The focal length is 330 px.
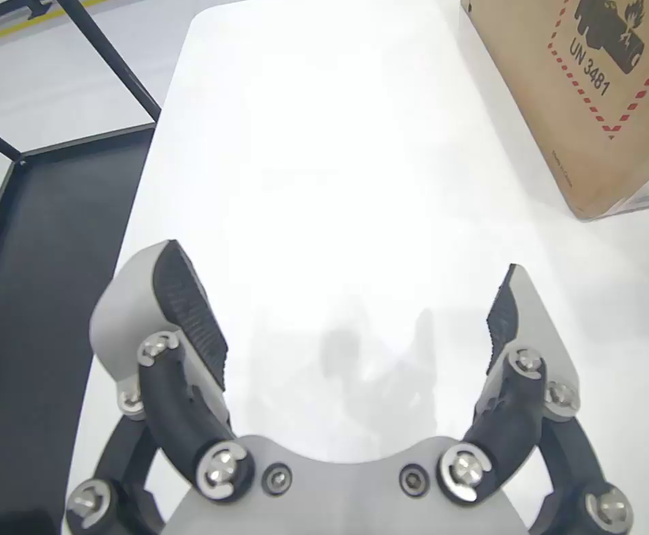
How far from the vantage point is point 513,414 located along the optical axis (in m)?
0.071

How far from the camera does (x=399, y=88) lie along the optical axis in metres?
0.308

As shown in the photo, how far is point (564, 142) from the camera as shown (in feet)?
0.716

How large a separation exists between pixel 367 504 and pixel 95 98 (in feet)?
6.146

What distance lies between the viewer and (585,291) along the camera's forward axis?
207 mm

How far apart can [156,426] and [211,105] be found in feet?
1.178

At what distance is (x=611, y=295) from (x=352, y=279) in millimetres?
177

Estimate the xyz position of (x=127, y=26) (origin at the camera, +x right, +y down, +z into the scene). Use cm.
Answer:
(-102.7, -124.1, 161.2)

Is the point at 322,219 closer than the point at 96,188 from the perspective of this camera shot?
Yes

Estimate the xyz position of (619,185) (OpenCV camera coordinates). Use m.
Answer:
(0.181, -0.050, 0.180)

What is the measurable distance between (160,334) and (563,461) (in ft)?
0.345

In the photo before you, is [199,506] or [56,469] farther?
[56,469]

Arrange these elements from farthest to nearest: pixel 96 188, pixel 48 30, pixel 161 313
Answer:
pixel 48 30, pixel 96 188, pixel 161 313

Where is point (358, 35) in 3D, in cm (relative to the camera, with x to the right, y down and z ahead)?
(3.8, -26.5, 35.1)

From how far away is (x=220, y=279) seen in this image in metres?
0.265

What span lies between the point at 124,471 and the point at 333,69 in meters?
0.371

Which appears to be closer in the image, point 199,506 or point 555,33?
point 199,506

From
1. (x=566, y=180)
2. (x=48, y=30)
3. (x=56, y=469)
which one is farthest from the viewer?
(x=48, y=30)

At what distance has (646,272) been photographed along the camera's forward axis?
20.2cm

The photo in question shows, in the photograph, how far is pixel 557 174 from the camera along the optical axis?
23.7 cm

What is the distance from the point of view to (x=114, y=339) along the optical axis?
87 mm

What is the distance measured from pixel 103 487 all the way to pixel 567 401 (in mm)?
111

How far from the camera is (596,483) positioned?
0.217 ft
